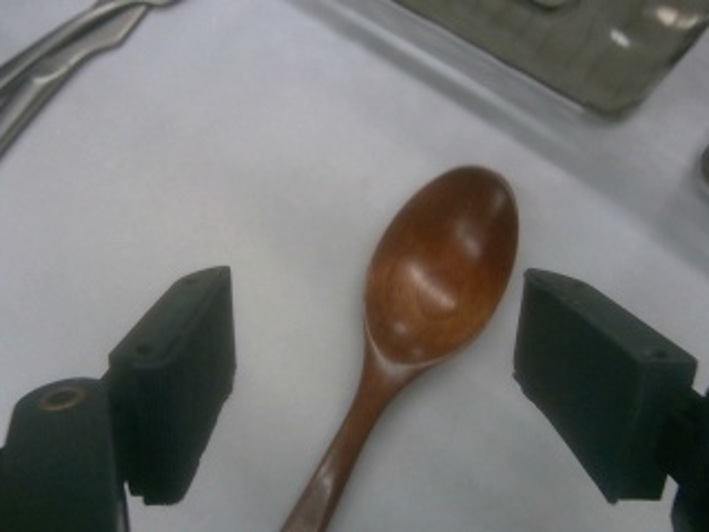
Judging from the image, how far is the wooden spoon at pixel column 433, row 271 from pixel column 7, row 260 (cm)? Number only.
15.8

Pixel column 7, row 260 vs the wooden spoon at pixel column 433, row 271, which is nearer the lens?
wooden spoon at pixel column 433, row 271

I need to know which of pixel column 291, row 475 and pixel column 220, row 375 is farther from the camera.
pixel column 291, row 475

Pixel column 9, row 293 or pixel column 499, row 444: which one is farther away from the camera?
pixel column 9, row 293

At what distance from the camera does pixel column 617, row 273 appear (cm)? Number only.
16.0

30 centimeters: is pixel column 368, row 278 farther than that from the camera? True or false?
false

